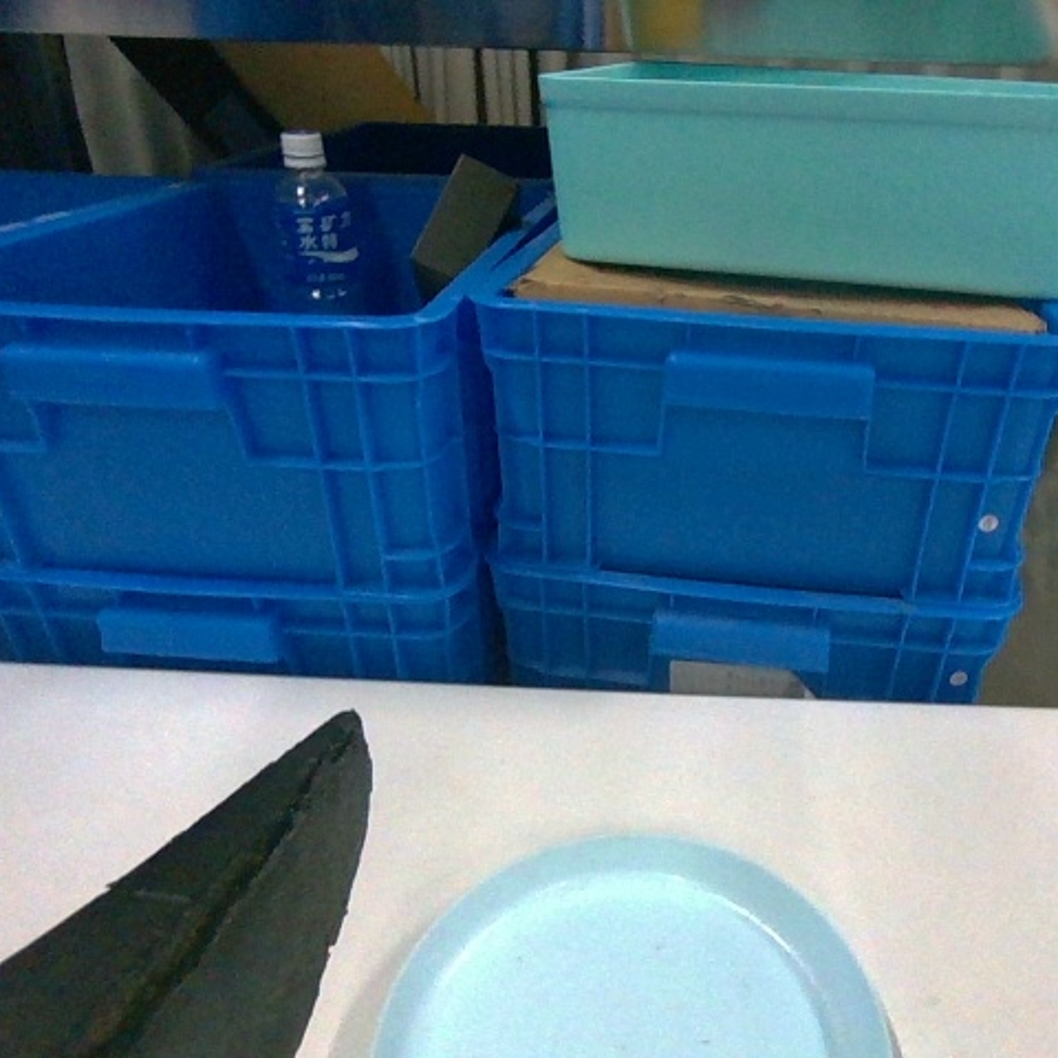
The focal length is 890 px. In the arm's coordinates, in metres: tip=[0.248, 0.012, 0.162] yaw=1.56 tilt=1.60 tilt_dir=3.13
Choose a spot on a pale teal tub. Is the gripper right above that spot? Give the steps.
Pale teal tub: at (838, 166)
Going straight down, the gripper lands: below the picture
Error right in the picture ≈ 0.077 m
Error up in the picture ≈ 0.422 m
Picture right, in the arm's axes = (cos(yaw), sin(yaw)) = (cos(1.56), sin(1.56)) = (0.011, 1.000)
Picture up, in the arm's axes = (-sin(yaw), cos(yaw)) = (-1.000, 0.011)
Move = error right × picture right + error up × picture up = 0.077 × (0.011, 1.000) + 0.422 × (-1.000, 0.011) = (-0.421, 0.082) m
Target = tip + move = (0.248, 0.012) + (-0.421, 0.082) = (-0.173, 0.094) m
Distance to move = √((-0.421)² + 0.082²) = 0.429 m
Lined up (within 0.02 m)? 0.429 ≥ 0.02, so no
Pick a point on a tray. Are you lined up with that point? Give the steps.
Tray: at (635, 955)
Going straight down, the gripper lands: below the picture
Error right in the picture ≈ -0.017 m
Error up in the picture ≈ 0.157 m
Picture right, in the arm's axes = (cos(yaw), sin(yaw)) = (cos(1.56), sin(1.56)) = (0.011, 1.000)
Picture up, in the arm's axes = (-sin(yaw), cos(yaw)) = (-1.000, 0.011)
Move = error right × picture right + error up × picture up = -0.017 × (0.011, 1.000) + 0.157 × (-1.000, 0.011) = (-0.157, -0.015) m
Target = tip + move = (0.248, 0.012) + (-0.157, -0.015) = (0.091, -0.003) m
Distance to move = √((-0.157)² + (-0.015)²) = 0.158 m
Lined up (within 0.02 m)? 0.158 ≥ 0.02, so no
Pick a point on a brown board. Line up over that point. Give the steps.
Brown board: at (772, 294)
Going straight down, the gripper lands: below the picture
Error right in the picture ≈ 0.048 m
Error up in the picture ≈ 0.415 m
Picture right, in the arm's axes = (cos(yaw), sin(yaw)) = (cos(1.56), sin(1.56)) = (0.011, 1.000)
Picture up, in the arm's axes = (-sin(yaw), cos(yaw)) = (-1.000, 0.011)
Move = error right × picture right + error up × picture up = 0.048 × (0.011, 1.000) + 0.415 × (-1.000, 0.011) = (-0.414, 0.053) m
Target = tip + move = (0.248, 0.012) + (-0.414, 0.053) = (-0.166, 0.065) m
Distance to move = √((-0.414)² + 0.053²) = 0.417 m
Lined up to begin with (within 0.02 m)? 0.417 ≥ 0.02, so no
